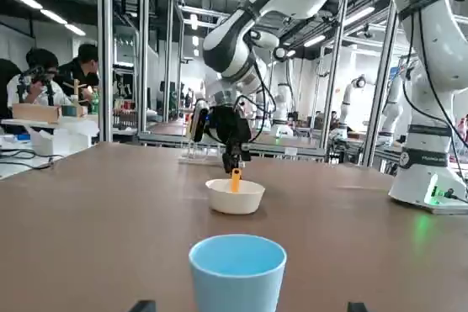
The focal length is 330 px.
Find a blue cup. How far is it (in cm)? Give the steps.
Position in the image: (239, 298)
Opposite edges: (194, 298), (278, 298)
Span in the image = 278 − 194 = 84 px
Actual span ≈ 6.4 cm
Distance from the camera = focal length × actual span ÷ span in the image = 330 × 6.4 ÷ 84 = 25.1 cm
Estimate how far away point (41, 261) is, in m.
0.380
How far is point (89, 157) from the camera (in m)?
1.006
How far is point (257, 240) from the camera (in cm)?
28.9
